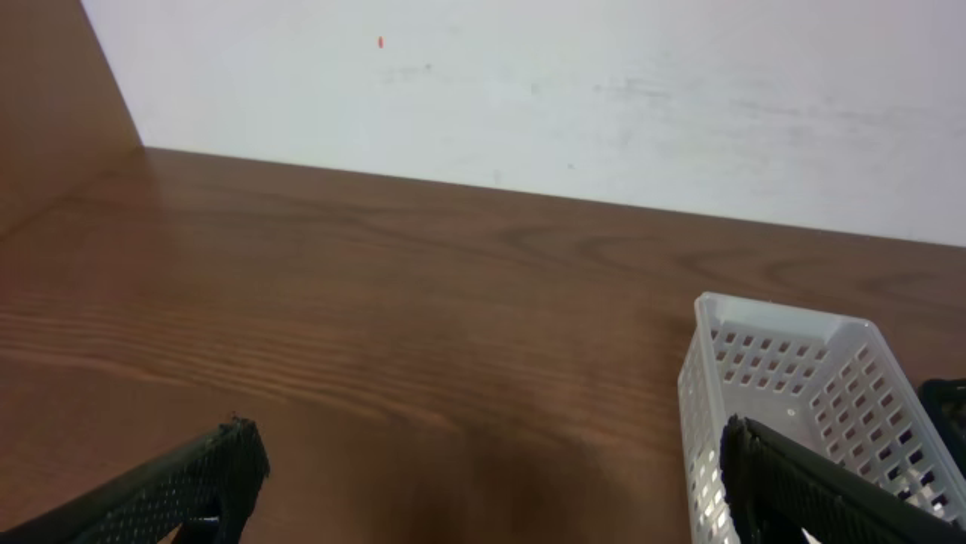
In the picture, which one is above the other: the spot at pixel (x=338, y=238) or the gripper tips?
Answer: the spot at pixel (x=338, y=238)
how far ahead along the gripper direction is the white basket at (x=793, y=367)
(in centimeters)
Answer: 24.1
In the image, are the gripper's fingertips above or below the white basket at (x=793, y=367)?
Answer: below
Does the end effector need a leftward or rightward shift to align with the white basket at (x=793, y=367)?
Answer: right
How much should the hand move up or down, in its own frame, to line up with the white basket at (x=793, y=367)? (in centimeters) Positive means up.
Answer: -16.3
